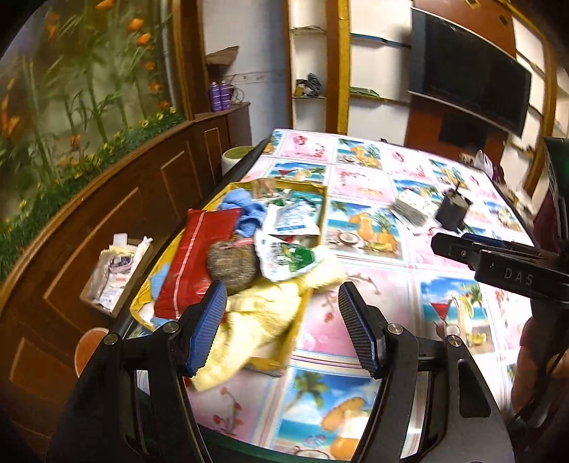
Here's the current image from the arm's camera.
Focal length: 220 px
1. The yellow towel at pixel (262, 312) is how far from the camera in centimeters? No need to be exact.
18 cm
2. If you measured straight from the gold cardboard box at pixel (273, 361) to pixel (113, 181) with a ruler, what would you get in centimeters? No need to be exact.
94 cm
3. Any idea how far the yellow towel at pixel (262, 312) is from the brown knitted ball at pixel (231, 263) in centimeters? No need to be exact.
5 cm
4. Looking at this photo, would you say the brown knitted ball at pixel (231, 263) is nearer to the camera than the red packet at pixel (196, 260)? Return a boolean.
true
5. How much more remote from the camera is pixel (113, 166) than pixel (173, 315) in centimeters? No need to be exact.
50 cm
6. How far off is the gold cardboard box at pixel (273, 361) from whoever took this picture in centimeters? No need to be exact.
15 cm
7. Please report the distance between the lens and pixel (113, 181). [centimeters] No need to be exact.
70 cm
